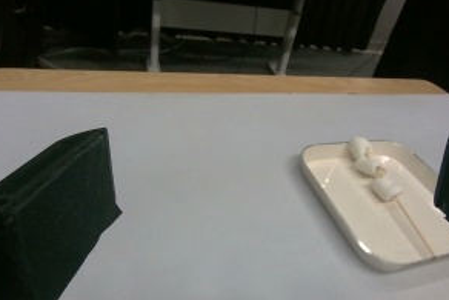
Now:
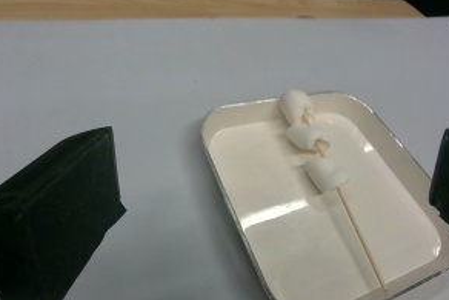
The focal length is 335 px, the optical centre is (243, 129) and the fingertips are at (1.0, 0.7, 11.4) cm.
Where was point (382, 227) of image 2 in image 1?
[429, 225]
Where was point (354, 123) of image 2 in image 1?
[400, 162]
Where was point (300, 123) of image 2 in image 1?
[364, 158]
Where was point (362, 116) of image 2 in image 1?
[405, 157]
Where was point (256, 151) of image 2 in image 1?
[336, 176]
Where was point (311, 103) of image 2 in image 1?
[370, 145]
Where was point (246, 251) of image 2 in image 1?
[343, 231]
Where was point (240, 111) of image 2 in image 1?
[323, 149]
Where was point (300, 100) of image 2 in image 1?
[363, 143]
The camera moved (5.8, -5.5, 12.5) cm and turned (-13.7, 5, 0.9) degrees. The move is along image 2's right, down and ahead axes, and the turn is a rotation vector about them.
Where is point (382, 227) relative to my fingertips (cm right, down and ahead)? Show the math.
Match in image 1: (429, 225)
Lens distortion: small
Without the rotation = (429, 225) rotated by (13.7, -5, -0.9) degrees = (387, 138)
Parallax in y = 138 − 227 = -89 px
Pixels from centre = 138 − 129 = 9 px
Depth = (focal length × move down − pixels from centre × move ahead) / parallax = (335 × (-5.5) − 9 × 12.5) / (-89) = (-1842.5 − 112.5) / (-89) = -1955 / (-89) = 22.0 cm
Right of the camera = (x − centre x) × depth / focal length = (382 − 243) × 22.0 / 335 = 9.1 cm
Down from the camera = (y − centre y) × depth / focal length = (227 − 129) × 22.0 / 335 = 6.4 cm
From the fingertips = (right, down, depth) − fingertips = (9.1, 6.4, 22.0) − (1.0, 0.7, 11.4) = (8.1, 5.7, 10.6) cm
Between the fingers? no
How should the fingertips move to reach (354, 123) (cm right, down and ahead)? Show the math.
Match in image 1: (400, 162)
Lens distortion: small
Without the rotation = (400, 162) rotated by (13.7, -5, -0.9) degrees = (366, 80)
Parallax in y = 80 − 123 = -43 px
Pixels from centre = 80 − 129 = -49 px
Depth = (focal length × move down − pixels from centre × move ahead) / parallax = (335 × (-5.5) − (-49) × 12.5) / (-43) = (-1842.5 − (-612.5)) / (-43) = -1230 / (-43) = 28.6 cm
Right of the camera = (x − centre x) × depth / focal length = (354 − 243) × 28.6 / 335 = 9.5 cm
Down from the camera = (y − centre y) × depth / focal length = (123 − 129) × 28.6 / 335 = -0.5 cm
From the fingertips = (right, down, depth) − fingertips = (9.5, -0.5, 28.6) − (1.0, 0.7, 11.4) = (8.5, -1.2, 17.2) cm
Between the fingers? no
